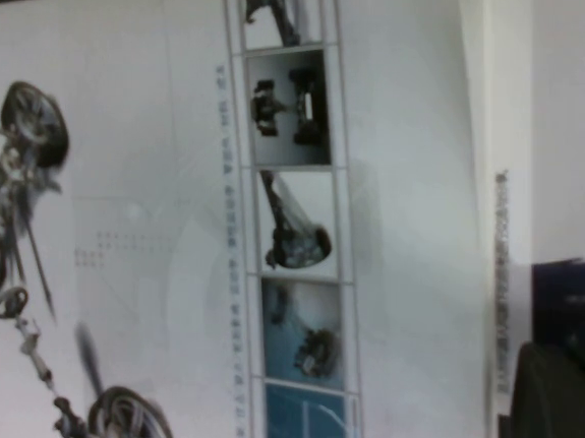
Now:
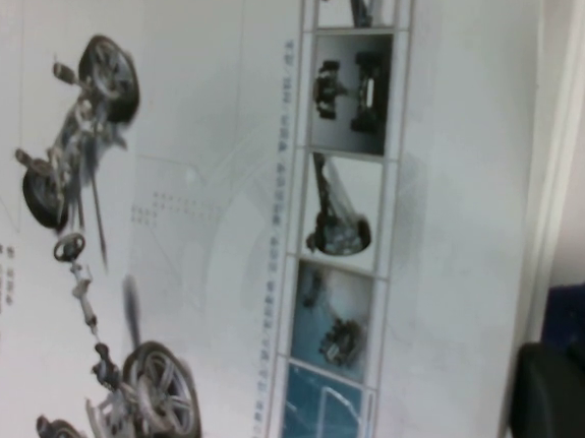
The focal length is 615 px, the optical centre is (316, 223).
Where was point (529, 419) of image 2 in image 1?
on the gripper
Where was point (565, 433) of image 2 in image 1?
on the gripper
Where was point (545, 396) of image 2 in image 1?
on the gripper
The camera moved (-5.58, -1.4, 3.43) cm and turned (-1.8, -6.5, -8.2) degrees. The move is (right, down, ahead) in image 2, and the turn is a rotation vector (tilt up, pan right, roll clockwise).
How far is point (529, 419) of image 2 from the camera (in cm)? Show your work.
In image 1: it moves with the camera, so can't triangulate
Depth by eye ≈ 10.7 cm
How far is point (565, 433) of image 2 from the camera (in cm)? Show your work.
In image 1: it moves with the camera, so can't triangulate
Depth by eye ≈ 8.4 cm
